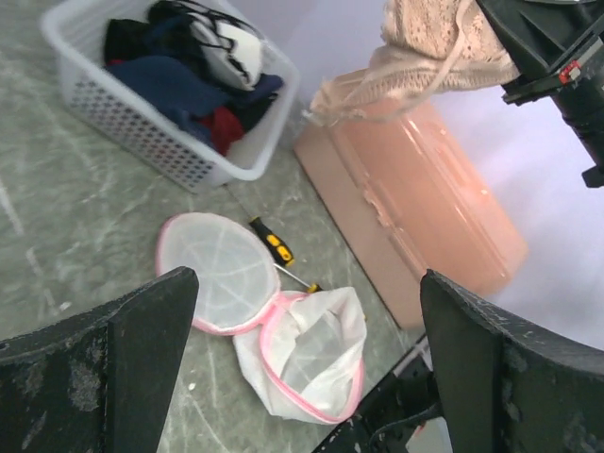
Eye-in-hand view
The 3D distance between the surface at (149, 226) and the surface at (455, 74) comes to 363 mm.
The depth of the surface at (149, 226) is 482 mm.
Going straight from the surface at (570, 297) to the surface at (561, 44) covers 552 mm.
In the depth comparison of the surface at (561, 44) and the surface at (192, 51), the closer one is the surface at (561, 44).
The distance separating the surface at (192, 51) and the surface at (275, 126) is roughly 156 mm.
The range from the camera to the surface at (455, 74) is 298 mm.
Relative to the camera, the surface at (185, 420) sits at a depth of 394 mm.
The distance between the lens and the surface at (275, 126) is 568 mm.
